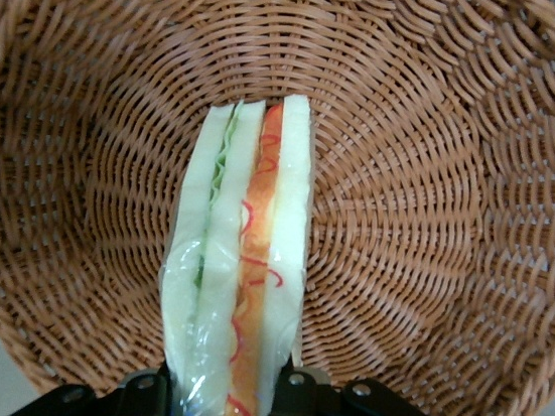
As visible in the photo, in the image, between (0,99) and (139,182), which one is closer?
(0,99)

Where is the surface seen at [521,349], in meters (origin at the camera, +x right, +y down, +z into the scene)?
(0.114, 0.066, 0.178)

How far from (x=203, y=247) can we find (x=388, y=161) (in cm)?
10.8

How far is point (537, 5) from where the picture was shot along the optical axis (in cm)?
14.0

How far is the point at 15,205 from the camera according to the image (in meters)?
0.196

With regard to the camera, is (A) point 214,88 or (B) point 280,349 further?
(A) point 214,88

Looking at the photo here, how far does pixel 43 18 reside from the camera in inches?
6.55

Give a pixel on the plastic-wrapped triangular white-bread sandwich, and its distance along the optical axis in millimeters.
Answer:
(242, 265), 134 millimeters

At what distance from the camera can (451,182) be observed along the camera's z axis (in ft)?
0.644

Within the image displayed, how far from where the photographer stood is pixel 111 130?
0.210m

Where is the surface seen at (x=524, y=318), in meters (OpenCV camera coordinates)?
(0.115, 0.052, 0.178)

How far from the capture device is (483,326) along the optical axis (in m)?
0.194

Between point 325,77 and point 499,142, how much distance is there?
0.291 ft

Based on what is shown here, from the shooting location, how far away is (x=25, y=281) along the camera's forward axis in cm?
20.0

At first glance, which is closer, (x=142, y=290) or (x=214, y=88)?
(x=214, y=88)

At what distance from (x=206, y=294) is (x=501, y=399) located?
0.150 meters

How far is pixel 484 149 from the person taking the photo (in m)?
0.192

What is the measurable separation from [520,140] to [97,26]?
0.649 feet
